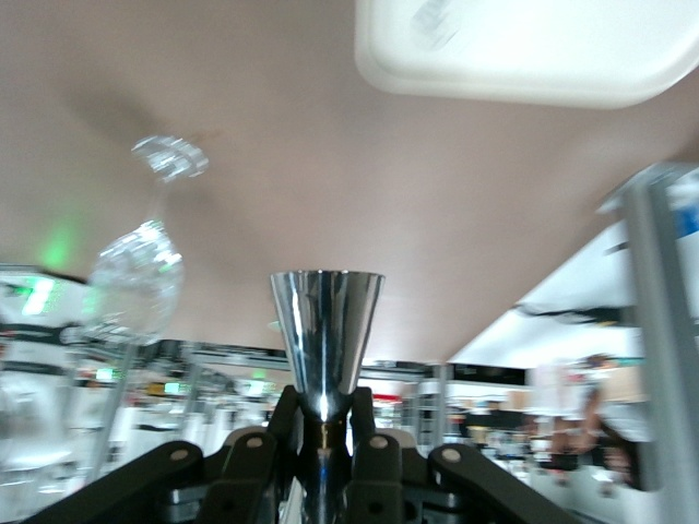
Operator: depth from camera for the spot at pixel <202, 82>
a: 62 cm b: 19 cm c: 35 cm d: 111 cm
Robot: c
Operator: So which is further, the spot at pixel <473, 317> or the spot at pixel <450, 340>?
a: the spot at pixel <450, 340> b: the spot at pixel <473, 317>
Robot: a
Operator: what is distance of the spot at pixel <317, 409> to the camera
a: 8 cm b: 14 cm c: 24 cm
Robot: b
